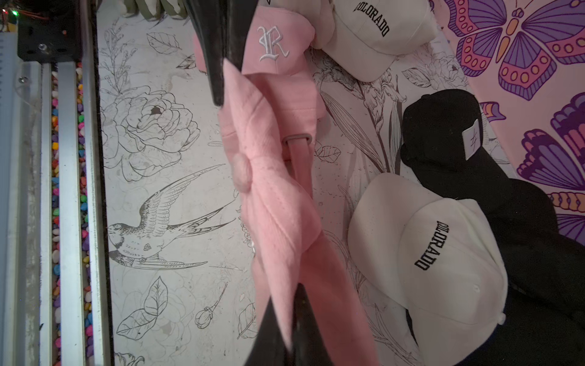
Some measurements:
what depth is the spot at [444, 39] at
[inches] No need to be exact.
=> 19 inches.
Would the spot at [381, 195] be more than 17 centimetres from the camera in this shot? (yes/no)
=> Yes.
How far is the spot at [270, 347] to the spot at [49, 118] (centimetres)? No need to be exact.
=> 41 centimetres.
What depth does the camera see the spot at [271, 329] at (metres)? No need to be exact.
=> 0.07 metres.
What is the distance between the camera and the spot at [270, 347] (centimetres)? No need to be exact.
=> 6 centimetres.
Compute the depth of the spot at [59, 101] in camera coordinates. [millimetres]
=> 291 millimetres.
